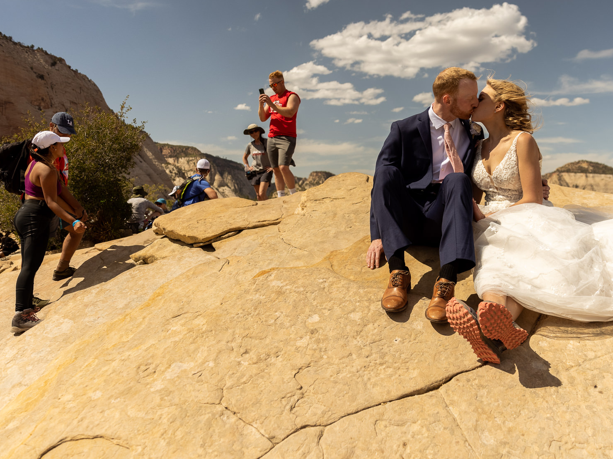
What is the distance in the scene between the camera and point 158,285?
4234 mm

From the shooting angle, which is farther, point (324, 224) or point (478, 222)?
point (324, 224)

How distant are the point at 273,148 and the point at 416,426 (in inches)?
225

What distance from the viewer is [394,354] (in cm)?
224

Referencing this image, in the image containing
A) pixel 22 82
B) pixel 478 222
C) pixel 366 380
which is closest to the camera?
pixel 366 380

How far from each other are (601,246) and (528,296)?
2.78ft

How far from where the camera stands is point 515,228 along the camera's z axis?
2481 millimetres

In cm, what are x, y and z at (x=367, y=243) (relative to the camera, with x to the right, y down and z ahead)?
(63, 14, 371)

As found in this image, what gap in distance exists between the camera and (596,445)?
156 cm

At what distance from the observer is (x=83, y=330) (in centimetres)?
367

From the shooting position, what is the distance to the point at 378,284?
302cm

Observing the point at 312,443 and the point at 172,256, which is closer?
the point at 312,443

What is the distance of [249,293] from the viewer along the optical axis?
2977 millimetres

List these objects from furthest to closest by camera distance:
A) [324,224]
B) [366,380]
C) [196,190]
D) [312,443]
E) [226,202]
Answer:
[196,190] > [226,202] > [324,224] > [366,380] > [312,443]

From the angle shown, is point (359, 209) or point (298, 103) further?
point (298, 103)

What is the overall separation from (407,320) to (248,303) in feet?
3.87

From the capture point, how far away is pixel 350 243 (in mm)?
4024

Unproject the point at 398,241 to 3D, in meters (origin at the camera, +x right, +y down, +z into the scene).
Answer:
(0.67, 0.09, 2.65)

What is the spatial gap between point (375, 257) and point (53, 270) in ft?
16.4

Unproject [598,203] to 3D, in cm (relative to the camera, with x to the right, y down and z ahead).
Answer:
(359, -32, 435)

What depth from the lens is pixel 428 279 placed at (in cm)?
298

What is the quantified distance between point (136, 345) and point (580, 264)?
2930mm

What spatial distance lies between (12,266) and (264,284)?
191 inches
